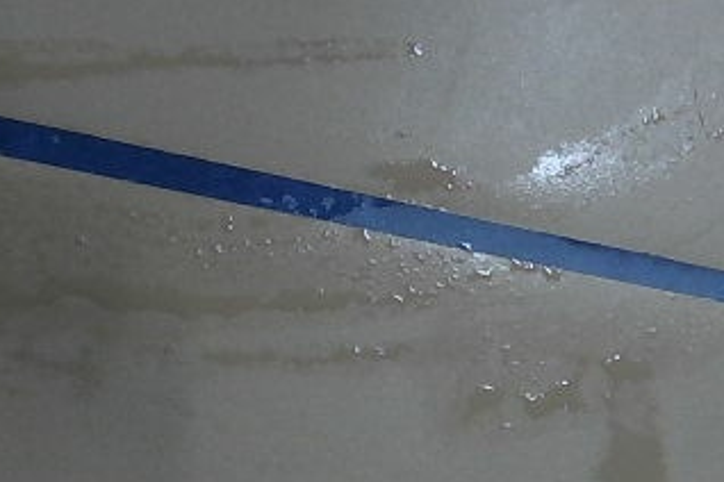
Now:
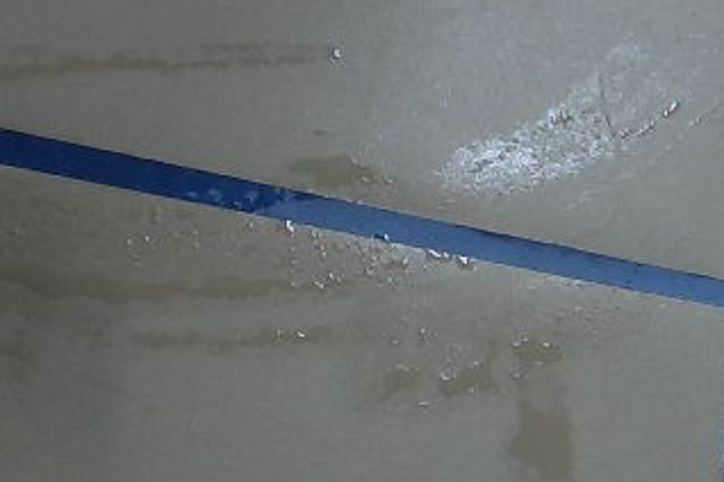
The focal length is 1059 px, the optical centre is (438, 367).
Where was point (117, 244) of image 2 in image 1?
[187, 254]
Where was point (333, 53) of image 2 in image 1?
[414, 49]
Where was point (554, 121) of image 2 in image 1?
[645, 122]
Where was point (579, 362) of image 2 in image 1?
[672, 380]
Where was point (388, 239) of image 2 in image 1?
[470, 249]
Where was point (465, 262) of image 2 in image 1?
[551, 273]
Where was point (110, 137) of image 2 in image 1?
[180, 139]
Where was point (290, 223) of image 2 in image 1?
[368, 232]
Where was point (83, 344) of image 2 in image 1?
[151, 362]
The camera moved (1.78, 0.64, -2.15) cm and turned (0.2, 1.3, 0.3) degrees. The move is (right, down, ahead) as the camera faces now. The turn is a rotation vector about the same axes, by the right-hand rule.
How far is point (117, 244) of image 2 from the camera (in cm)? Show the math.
Match in image 1: (187, 254)
Lens distortion: small
Corrected for the turn = (187, 254) rotated by (-0.2, -1.3, -0.3) degrees = (161, 258)
Disparity in x = 161 − 117 = 44 px
Pixels from centre = 161 − 438 = -277 px
Depth = (focal length × move right − pixels from centre × move ahead) ÷ disparity = (1059 × 1.78 − (-277) × (-2.15)) ÷ 44 = (1885.02 − 595.55) ÷ 44 = 1289.47 ÷ 44 = 29.3 cm
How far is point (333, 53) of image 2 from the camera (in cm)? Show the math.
Match in image 1: (414, 49)
Lens distortion: small
Corrected for the turn = (414, 49) rotated by (-0.2, -1.3, -0.3) degrees = (388, 53)
Disparity in x = 388 − 333 = 55 px
Pixels from centre = 388 − 438 = -50 px
Depth = (focal length × move right − pixels from centre × move ahead) ÷ disparity = (1059 × 1.78 − (-50) × (-2.15)) ÷ 55 = (1885.02 − 107.5) ÷ 55 = 1777.52 ÷ 55 = 32.3 cm
